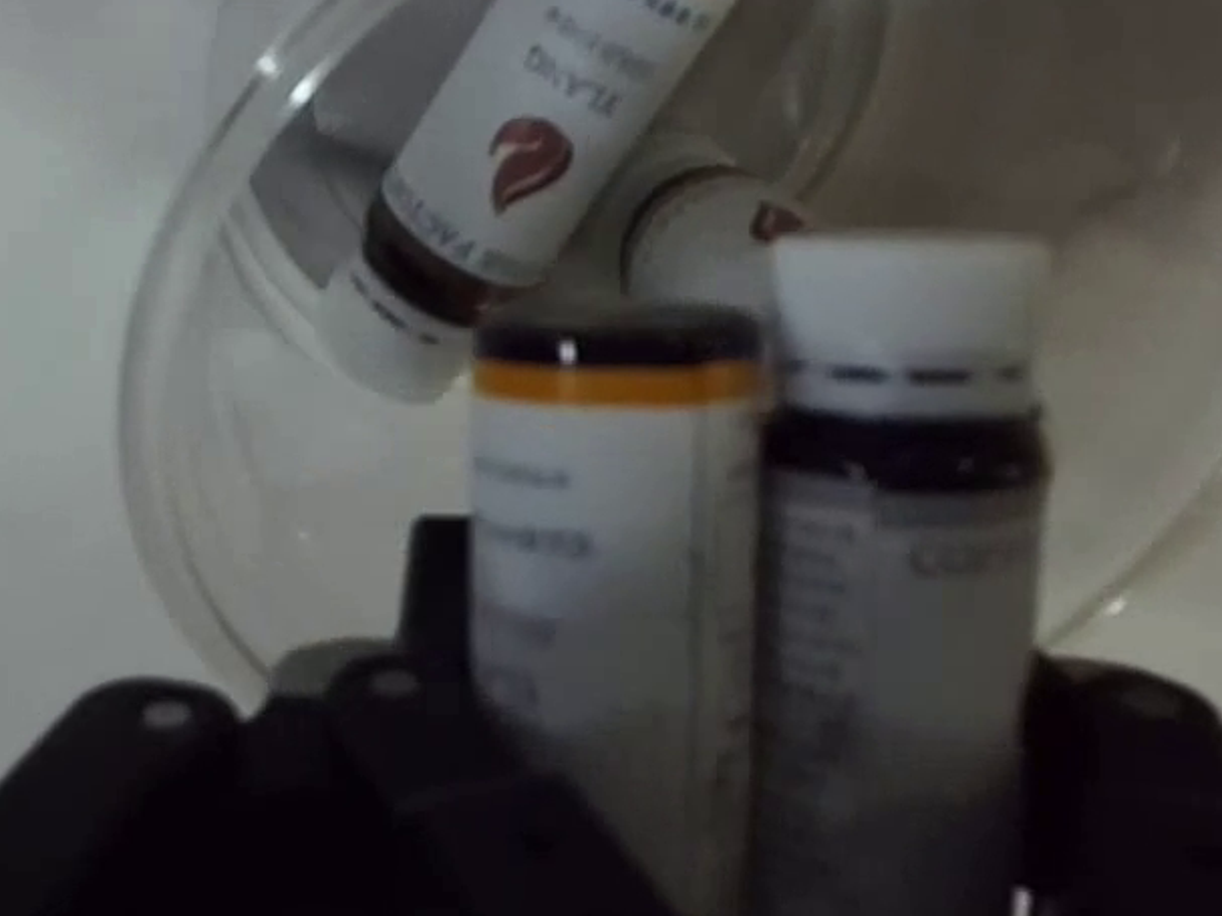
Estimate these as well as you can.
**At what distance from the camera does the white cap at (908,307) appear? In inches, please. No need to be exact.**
5 inches

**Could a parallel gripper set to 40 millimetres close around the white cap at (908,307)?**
yes

